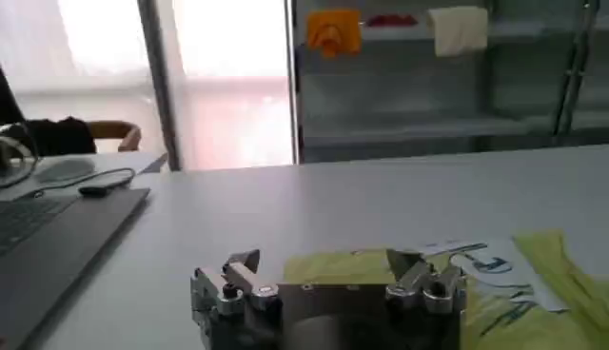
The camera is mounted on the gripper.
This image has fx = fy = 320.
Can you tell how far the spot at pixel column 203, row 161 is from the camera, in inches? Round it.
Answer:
Roughly 71 inches.
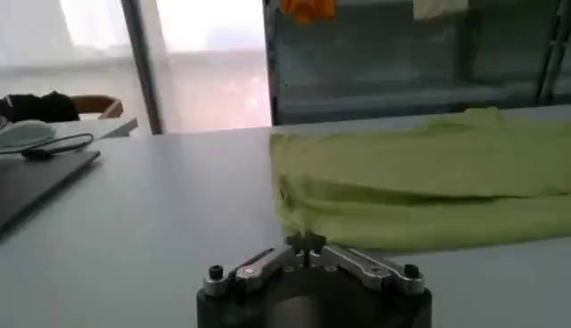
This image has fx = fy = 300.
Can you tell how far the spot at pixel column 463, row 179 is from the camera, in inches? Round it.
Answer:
Roughly 12 inches.
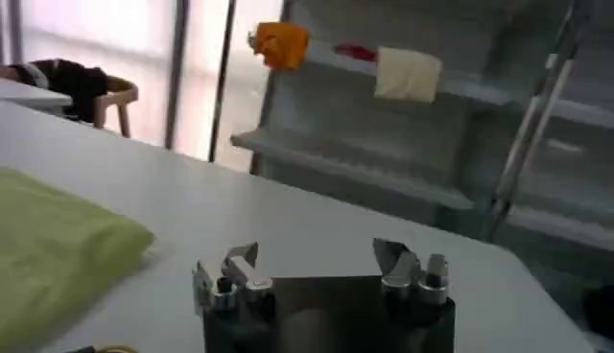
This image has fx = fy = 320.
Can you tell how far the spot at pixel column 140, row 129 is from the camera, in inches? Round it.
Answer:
Roughly 83 inches.
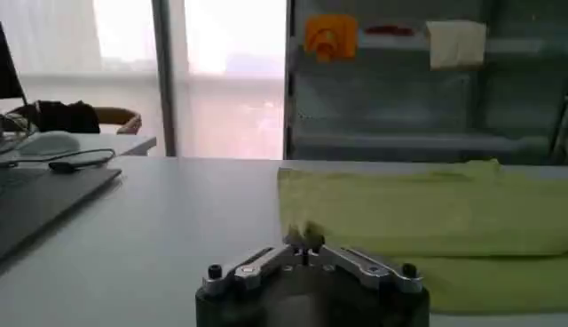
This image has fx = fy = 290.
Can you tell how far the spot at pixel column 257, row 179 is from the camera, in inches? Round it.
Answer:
Roughly 19 inches.
